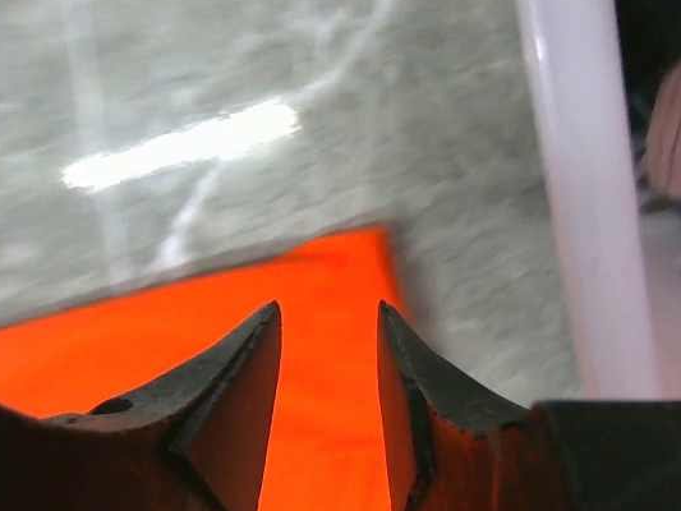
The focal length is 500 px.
[INFO] the spot at pixel (268,188) camera range (inches): 8
[INFO] the spot at pixel (387,295) depth (inches): 8
[INFO] the spot at pixel (318,53) depth from viewpoint (inches): 7
[INFO] camera-to-spot at pixel (212,79) distance (inches): 7
[INFO] straight-line distance the spot at pixel (191,90) to the spot at pixel (553,371) (inches): 7
